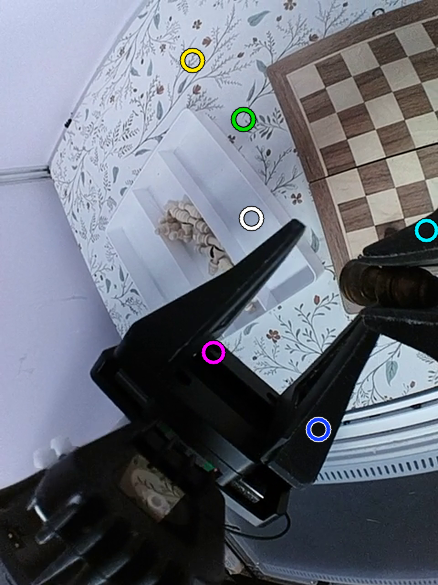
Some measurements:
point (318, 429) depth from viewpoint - 100 mm.
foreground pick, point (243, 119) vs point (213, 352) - Point (213, 352).
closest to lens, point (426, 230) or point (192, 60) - Point (426, 230).
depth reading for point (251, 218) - 373 mm.
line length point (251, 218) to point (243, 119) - 125 mm.
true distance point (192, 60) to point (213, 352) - 407 mm.
